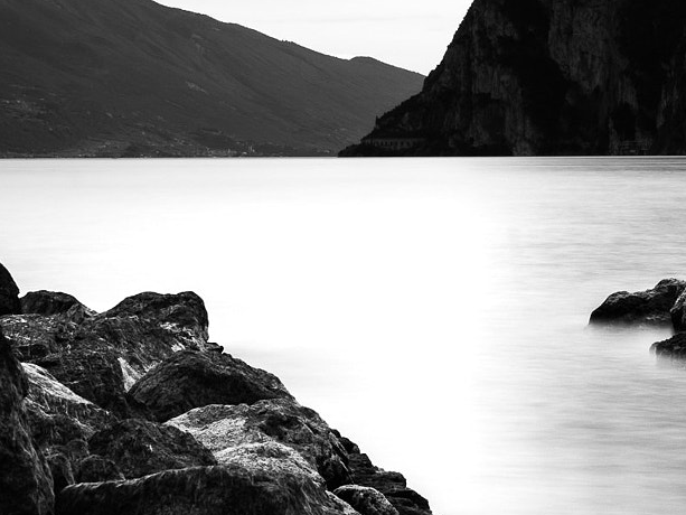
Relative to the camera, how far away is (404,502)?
14.2 m

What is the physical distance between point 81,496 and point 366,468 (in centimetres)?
730

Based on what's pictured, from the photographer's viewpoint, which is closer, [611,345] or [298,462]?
[298,462]

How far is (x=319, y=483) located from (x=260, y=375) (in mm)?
7589

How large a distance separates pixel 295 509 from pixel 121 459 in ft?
5.41

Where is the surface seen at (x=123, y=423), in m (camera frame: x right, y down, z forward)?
(-1.34, 1.02, 9.90)

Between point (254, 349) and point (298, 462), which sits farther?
point (254, 349)

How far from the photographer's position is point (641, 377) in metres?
23.4

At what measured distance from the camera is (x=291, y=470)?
8.69 metres

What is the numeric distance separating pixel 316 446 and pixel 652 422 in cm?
798

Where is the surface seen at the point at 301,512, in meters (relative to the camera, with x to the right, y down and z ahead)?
(-0.21, 1.32, 8.27)

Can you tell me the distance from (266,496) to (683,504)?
825 cm

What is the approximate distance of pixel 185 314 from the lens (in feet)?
65.8

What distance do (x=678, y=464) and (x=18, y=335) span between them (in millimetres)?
7248

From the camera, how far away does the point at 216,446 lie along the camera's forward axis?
39.8 ft

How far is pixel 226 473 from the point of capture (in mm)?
8280

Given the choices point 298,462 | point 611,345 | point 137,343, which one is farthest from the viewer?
point 611,345

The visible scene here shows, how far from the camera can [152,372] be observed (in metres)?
14.6

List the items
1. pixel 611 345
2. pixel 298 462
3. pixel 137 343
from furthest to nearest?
pixel 611 345 > pixel 137 343 > pixel 298 462

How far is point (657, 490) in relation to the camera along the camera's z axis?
16077 millimetres

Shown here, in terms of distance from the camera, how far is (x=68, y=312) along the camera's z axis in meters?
18.5

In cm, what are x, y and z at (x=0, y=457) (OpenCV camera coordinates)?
(-173, 102, 828)
